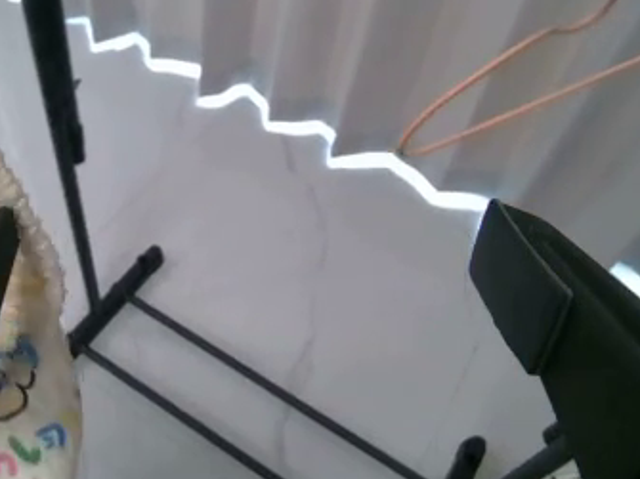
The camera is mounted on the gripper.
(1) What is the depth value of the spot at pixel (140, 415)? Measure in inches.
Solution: 42.9 inches
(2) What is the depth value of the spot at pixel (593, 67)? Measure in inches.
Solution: 37.6 inches
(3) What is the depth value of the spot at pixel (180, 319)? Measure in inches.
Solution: 47.3 inches
